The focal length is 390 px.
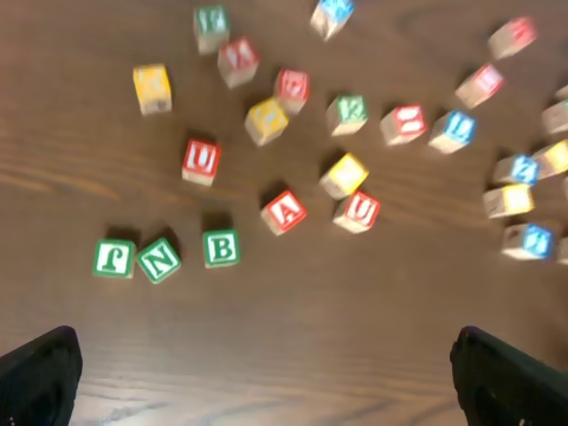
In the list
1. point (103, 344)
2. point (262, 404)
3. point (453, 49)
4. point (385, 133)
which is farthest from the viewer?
point (453, 49)

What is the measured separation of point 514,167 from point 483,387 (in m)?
0.418

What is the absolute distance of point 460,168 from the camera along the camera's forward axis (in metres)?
0.456

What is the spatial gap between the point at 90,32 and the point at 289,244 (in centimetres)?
29.1

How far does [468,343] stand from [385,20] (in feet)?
1.512

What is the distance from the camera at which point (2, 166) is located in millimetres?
331

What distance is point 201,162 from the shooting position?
347mm

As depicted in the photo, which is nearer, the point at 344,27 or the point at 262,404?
the point at 262,404

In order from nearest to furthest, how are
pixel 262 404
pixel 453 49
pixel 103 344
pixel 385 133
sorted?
pixel 103 344
pixel 262 404
pixel 385 133
pixel 453 49

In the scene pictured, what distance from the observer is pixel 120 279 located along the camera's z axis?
341mm

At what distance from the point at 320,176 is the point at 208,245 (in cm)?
14.3

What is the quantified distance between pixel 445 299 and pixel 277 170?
22.8 centimetres

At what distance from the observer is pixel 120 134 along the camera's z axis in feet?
1.189

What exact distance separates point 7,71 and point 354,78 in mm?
353

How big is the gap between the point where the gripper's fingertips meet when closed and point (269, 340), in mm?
286

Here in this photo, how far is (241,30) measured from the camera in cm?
41.4

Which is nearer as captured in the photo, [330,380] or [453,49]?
[330,380]

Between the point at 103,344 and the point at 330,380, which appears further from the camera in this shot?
the point at 330,380

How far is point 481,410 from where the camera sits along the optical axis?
8.9 centimetres

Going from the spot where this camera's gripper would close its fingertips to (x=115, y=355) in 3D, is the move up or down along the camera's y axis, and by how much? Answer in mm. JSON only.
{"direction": "down", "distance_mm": 92}

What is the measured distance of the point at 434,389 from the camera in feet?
1.320

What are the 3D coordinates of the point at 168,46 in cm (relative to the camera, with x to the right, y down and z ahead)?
(-11.9, -17.2, 39.0)

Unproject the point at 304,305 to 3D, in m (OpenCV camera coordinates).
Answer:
(0.020, 0.092, 0.381)

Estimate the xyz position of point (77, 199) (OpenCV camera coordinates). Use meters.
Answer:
(-0.191, -0.013, 0.343)

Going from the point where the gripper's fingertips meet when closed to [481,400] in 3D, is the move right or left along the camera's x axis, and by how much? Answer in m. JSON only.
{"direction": "right", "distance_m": 0.051}

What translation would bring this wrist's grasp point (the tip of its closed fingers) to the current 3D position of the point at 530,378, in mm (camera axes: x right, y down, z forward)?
(52, -3, -22)

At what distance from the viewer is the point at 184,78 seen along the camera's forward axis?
1.274 feet
